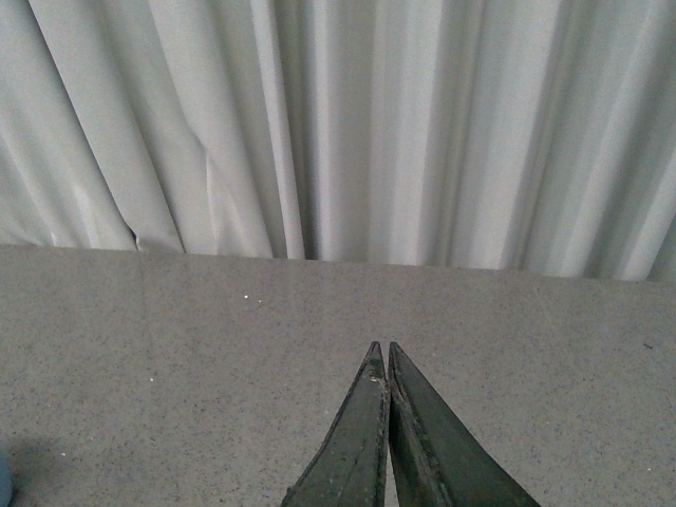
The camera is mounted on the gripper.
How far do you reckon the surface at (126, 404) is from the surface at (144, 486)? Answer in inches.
4.1
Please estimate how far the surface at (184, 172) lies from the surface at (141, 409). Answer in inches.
14.5
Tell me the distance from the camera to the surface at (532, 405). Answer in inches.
17.2
